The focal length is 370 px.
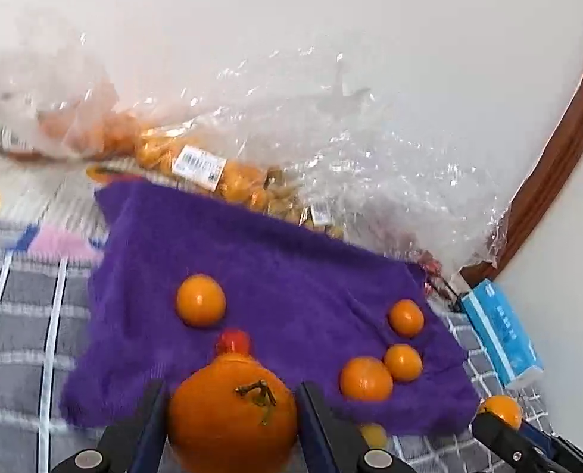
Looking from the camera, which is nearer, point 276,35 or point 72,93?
point 72,93

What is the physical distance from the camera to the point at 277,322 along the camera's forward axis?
0.950 feet

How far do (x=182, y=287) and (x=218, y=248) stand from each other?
0.307 feet

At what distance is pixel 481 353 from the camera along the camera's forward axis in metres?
0.433

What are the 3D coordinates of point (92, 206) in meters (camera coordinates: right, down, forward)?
(-0.177, -0.033, 0.296)

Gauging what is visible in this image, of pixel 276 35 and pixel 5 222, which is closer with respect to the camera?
pixel 5 222

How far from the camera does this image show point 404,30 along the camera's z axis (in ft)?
1.520

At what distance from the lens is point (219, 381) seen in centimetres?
9.5

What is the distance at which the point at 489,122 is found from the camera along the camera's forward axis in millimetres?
584

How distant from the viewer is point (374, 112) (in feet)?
1.723

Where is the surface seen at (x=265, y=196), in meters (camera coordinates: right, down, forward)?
(-0.030, -0.048, 0.437)

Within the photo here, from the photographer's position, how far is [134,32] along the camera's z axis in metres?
0.380

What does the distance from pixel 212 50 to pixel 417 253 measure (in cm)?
38.4

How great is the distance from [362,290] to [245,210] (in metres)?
0.157

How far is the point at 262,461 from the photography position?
8.9 centimetres

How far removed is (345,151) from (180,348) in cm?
34.4

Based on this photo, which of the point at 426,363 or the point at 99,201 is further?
the point at 426,363

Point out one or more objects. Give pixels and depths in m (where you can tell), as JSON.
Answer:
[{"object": "yellowish fruit", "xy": [373, 434]}, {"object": "purple towel", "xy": [286, 271], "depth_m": 0.360}]
